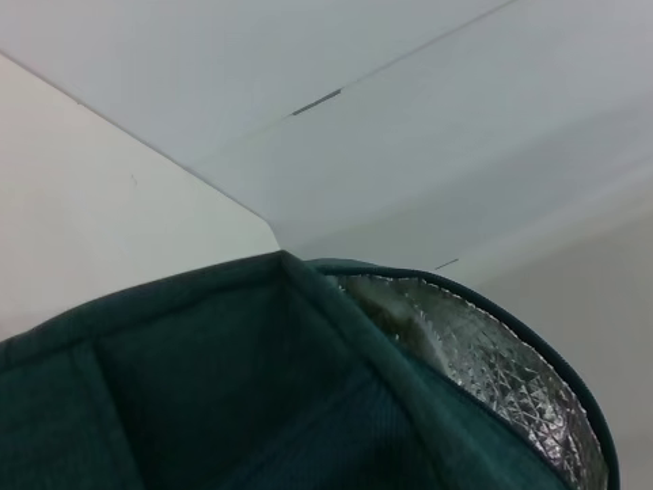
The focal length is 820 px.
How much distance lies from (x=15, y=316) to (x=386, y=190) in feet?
1.89

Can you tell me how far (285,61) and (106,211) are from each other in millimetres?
168

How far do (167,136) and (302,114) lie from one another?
0.11 metres

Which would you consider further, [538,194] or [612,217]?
[612,217]

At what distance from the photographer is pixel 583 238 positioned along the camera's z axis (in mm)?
1484

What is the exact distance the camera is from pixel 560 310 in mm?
1507

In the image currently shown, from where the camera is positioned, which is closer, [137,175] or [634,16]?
[137,175]

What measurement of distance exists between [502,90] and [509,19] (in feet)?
0.41

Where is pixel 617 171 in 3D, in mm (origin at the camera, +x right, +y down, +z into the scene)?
(394, -99, 1136)

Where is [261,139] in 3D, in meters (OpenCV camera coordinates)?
(-0.053, -0.087, 0.677)

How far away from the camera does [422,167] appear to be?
864 millimetres

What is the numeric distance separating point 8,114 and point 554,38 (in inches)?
17.57

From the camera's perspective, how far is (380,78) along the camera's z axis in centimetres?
65.0

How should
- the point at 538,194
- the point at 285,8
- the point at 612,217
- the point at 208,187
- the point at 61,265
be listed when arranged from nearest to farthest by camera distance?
the point at 61,265, the point at 285,8, the point at 208,187, the point at 538,194, the point at 612,217

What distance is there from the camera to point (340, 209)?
0.90 m

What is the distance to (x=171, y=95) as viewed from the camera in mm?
565

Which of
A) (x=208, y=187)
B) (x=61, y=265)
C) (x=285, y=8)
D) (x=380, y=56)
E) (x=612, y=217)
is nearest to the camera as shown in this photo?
(x=61, y=265)

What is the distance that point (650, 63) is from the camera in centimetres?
80.9

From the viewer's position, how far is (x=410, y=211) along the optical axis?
38.83 inches

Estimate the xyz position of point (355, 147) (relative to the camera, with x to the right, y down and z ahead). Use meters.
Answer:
(0.026, -0.090, 0.758)

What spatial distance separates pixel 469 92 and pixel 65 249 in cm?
42.0

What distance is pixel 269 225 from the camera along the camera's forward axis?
0.87 m

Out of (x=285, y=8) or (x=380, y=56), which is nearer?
(x=285, y=8)
